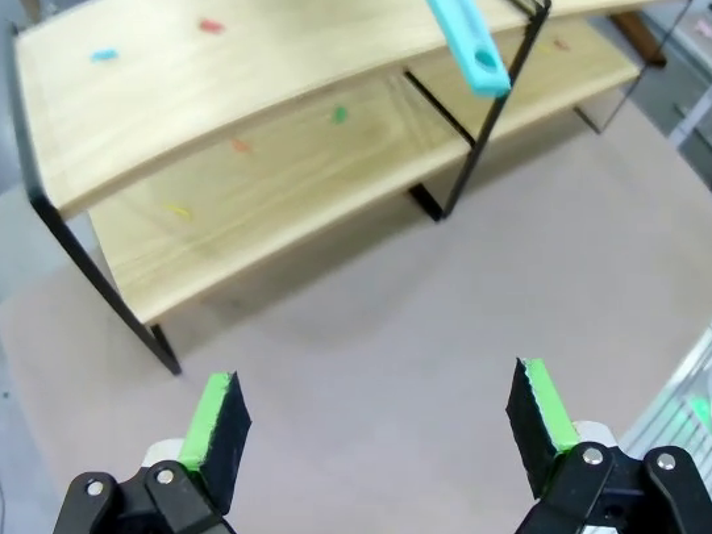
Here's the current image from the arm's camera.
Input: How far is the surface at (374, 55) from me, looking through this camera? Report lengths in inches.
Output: 12.0
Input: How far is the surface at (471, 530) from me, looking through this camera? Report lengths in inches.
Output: 19.1
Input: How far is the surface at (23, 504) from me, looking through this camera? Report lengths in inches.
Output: 43.0
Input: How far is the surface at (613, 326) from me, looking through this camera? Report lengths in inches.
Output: 24.6
